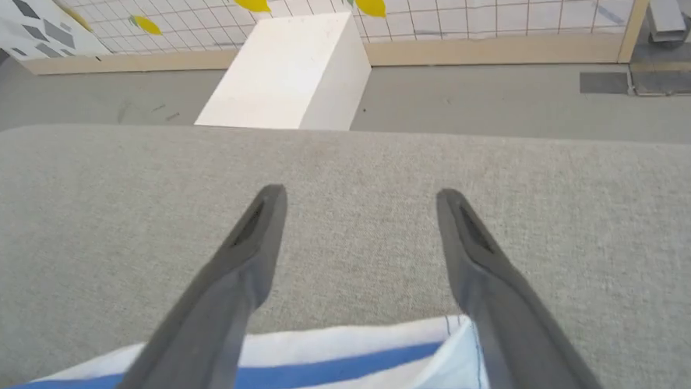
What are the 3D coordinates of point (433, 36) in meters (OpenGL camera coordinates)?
(0.166, 0.295, -0.695)

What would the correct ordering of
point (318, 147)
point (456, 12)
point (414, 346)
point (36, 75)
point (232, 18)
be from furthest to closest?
point (36, 75) → point (232, 18) → point (456, 12) → point (318, 147) → point (414, 346)

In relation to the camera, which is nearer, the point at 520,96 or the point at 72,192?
the point at 72,192

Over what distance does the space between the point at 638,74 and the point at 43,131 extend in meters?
0.850

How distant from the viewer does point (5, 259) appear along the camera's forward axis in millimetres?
302

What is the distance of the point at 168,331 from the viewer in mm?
65

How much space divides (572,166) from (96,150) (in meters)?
0.386

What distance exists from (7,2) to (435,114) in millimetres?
1209

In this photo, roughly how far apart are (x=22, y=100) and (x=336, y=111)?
1.312 meters

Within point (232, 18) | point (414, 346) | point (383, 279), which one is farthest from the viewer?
point (232, 18)

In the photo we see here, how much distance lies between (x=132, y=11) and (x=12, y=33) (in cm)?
58.8

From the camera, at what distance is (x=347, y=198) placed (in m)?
0.236

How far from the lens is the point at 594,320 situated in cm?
16.3

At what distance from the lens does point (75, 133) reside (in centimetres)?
38.8

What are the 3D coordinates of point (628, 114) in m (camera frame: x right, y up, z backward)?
(0.444, 0.125, -0.586)

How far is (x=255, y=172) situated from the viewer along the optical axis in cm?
27.2

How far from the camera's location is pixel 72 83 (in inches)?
49.60

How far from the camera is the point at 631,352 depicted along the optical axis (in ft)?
0.502

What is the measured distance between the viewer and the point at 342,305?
19.9cm

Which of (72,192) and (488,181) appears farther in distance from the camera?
(72,192)

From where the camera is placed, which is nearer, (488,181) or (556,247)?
(556,247)

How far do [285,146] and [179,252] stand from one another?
10.1cm

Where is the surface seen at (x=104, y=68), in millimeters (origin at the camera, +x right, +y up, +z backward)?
(-751, 393, -1167)
